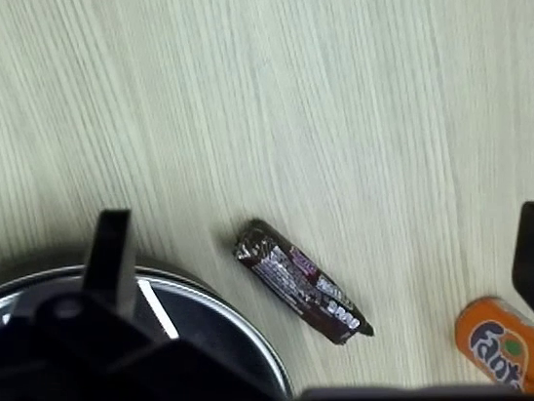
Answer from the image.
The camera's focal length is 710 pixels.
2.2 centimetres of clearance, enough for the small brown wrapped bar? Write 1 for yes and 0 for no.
0
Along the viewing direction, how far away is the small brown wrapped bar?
Around 51.3 centimetres
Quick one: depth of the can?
Around 54.5 centimetres
